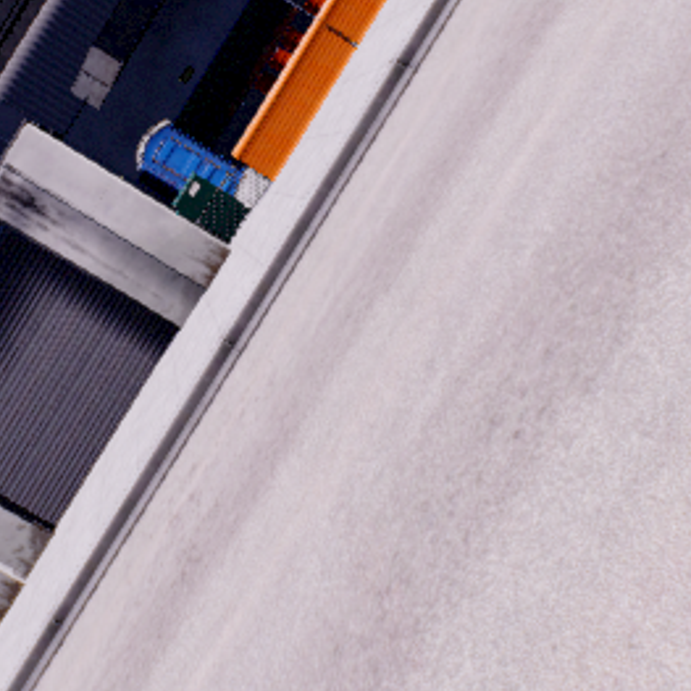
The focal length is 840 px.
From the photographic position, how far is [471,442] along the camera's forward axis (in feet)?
18.8

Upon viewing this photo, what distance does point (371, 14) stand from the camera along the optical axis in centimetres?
1670

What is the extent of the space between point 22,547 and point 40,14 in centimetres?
1474

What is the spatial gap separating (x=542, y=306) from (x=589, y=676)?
2463 millimetres

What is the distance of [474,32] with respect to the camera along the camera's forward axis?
10.7 metres

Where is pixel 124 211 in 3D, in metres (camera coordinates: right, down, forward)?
(-4.47, -2.70, 16.25)

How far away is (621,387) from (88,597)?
1021cm

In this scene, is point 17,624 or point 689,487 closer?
point 689,487

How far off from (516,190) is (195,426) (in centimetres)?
704

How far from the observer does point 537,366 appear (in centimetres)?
551

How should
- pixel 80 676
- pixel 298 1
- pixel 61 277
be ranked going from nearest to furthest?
pixel 80 676
pixel 61 277
pixel 298 1

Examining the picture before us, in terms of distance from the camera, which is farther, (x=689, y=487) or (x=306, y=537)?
(x=306, y=537)

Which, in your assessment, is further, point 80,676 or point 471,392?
point 80,676

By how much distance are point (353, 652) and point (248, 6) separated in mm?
21918

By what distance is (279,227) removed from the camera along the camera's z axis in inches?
541

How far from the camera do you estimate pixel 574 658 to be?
13.5 feet

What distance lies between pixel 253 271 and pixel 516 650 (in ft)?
32.4

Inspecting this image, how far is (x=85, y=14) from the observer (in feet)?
74.1

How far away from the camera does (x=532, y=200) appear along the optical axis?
675cm

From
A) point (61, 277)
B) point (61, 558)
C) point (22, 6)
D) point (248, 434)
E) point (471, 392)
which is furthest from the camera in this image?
point (22, 6)

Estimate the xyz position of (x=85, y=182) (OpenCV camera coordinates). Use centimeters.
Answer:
(-522, -325, 1593)

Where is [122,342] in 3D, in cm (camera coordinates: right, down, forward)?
(-473, -8, 1730)

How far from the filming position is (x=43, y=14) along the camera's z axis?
73.1 ft
